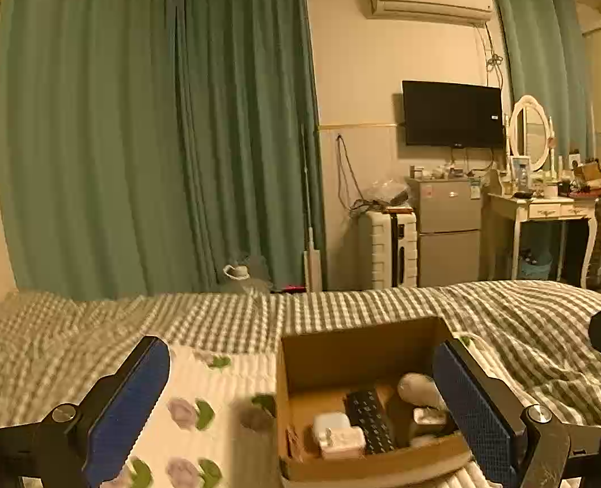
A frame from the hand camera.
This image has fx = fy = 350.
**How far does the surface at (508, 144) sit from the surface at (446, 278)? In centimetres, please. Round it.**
105 centimetres.

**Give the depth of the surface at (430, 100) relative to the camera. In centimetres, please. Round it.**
204 centimetres.

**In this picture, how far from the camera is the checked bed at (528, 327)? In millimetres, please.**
475 millimetres.

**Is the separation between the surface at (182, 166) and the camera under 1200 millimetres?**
No.

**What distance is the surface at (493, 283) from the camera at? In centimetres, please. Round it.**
73 centimetres.

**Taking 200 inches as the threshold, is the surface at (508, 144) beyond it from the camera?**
No.

